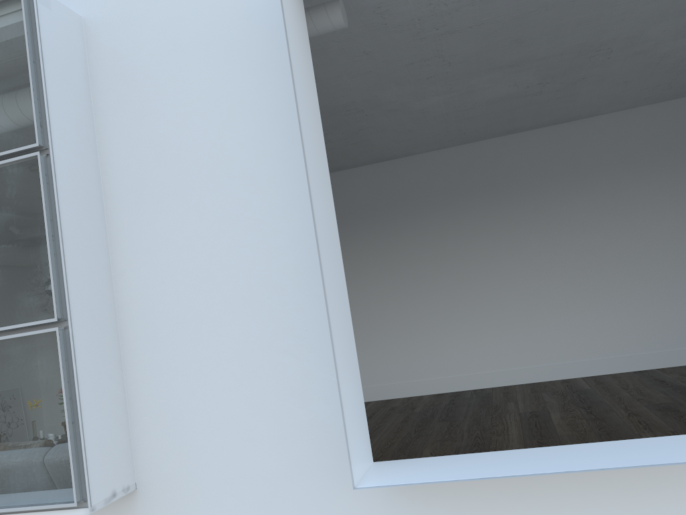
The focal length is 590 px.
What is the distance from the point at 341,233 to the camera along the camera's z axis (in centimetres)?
834

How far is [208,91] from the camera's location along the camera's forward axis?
2.84 metres

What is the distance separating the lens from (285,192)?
8.89ft

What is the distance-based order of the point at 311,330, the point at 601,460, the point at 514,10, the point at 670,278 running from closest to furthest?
the point at 601,460 < the point at 311,330 < the point at 514,10 < the point at 670,278

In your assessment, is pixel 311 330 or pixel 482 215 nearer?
pixel 311 330

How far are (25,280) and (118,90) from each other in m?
19.4

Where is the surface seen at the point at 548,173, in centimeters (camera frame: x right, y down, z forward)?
(265, -109, 768)

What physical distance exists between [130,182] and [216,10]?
93 centimetres

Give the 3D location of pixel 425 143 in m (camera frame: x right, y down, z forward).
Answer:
(1.06, -1.46, 7.64)

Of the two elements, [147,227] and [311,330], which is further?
[147,227]

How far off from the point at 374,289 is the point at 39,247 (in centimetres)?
1531

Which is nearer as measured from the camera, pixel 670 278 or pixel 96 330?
pixel 96 330

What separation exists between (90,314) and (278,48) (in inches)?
59.0

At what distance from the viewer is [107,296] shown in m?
2.85

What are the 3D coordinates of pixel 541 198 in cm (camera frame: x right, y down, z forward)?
(257, -76, 769)

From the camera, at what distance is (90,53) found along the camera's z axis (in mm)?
3017

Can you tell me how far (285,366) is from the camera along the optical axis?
266 centimetres

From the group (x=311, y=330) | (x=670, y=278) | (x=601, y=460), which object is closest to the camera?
(x=601, y=460)

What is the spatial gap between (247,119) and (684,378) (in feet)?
19.0

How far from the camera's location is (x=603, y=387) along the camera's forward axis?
658cm

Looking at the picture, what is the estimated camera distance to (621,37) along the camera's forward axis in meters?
5.14

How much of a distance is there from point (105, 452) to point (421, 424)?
397 centimetres

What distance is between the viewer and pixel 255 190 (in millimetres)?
2746
